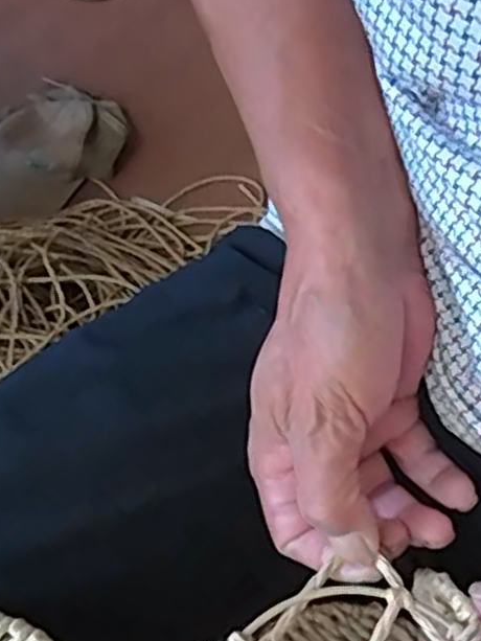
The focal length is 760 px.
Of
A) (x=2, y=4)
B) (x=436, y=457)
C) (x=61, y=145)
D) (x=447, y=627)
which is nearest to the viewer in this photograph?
(x=447, y=627)

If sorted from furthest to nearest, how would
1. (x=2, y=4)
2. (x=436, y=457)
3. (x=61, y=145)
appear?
1. (x=2, y=4)
2. (x=61, y=145)
3. (x=436, y=457)

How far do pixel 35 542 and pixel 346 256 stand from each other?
166 millimetres

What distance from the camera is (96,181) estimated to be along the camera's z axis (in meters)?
0.961

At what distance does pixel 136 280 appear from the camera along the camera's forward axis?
2.821ft

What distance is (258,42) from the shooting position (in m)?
0.344

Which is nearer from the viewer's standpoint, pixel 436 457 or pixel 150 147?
pixel 436 457

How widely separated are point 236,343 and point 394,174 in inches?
4.12

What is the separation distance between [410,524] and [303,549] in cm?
4.7

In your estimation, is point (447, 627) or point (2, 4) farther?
point (2, 4)

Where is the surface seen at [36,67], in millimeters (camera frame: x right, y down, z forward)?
(-337, -416, 1265)

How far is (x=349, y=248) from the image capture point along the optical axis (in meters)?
0.292

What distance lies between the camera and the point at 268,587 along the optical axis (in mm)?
373

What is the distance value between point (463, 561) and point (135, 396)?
0.160 meters

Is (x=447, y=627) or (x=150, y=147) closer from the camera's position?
(x=447, y=627)

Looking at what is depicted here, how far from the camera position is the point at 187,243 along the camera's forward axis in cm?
90.7

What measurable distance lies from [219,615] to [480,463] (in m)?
0.146

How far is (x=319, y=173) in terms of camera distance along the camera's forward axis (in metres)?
0.306

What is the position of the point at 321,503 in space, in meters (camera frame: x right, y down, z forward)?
(0.031, 0.071, 0.288)

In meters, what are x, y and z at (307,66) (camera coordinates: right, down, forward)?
(0.029, -0.110, 0.333)

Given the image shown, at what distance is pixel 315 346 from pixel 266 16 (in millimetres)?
158

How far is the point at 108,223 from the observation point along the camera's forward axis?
3.008ft

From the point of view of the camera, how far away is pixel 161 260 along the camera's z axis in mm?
886
